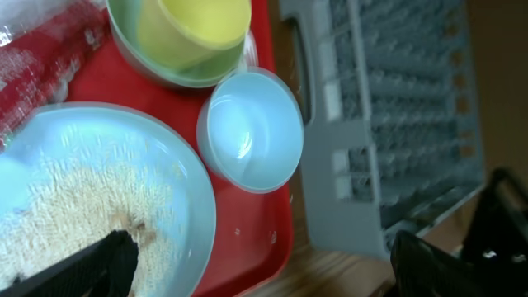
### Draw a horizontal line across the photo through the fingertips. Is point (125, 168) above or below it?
above

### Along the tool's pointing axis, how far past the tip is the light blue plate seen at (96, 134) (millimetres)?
approximately 120 millimetres

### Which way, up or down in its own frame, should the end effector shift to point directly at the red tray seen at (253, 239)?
down

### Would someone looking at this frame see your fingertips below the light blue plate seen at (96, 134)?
yes

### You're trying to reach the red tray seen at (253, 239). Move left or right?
left

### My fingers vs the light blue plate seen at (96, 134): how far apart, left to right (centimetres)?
left by 13.1 centimetres

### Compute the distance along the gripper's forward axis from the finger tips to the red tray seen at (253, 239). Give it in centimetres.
approximately 15.6 centimetres

